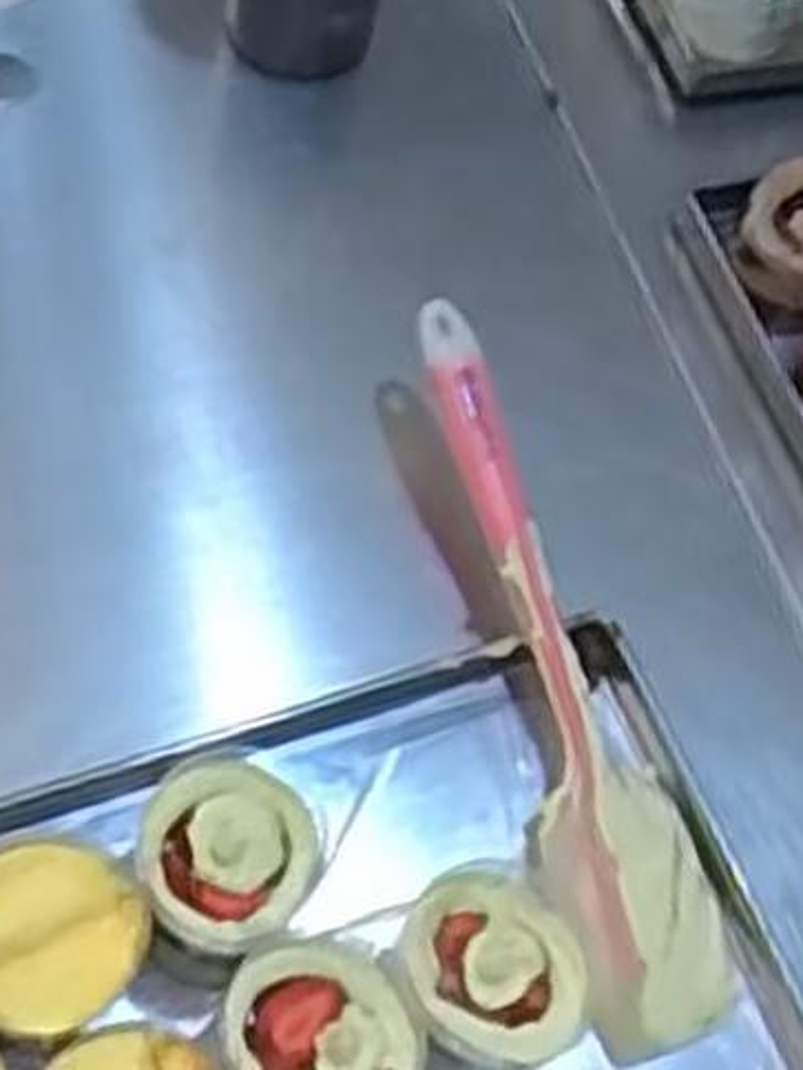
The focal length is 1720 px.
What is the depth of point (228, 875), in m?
0.535
